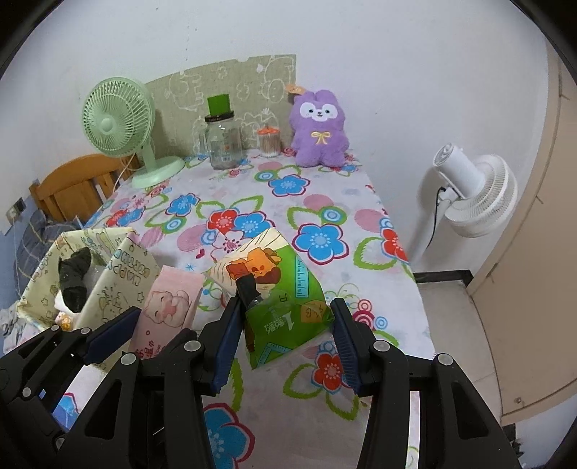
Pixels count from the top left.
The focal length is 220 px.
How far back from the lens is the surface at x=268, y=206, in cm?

38.8 centimetres

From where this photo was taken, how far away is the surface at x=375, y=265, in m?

0.283 metres

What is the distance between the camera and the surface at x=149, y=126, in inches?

15.2 inches

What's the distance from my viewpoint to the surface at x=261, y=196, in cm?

41.3 centimetres

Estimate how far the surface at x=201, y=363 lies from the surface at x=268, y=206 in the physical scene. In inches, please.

13.3 inches

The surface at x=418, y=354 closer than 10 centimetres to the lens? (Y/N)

N

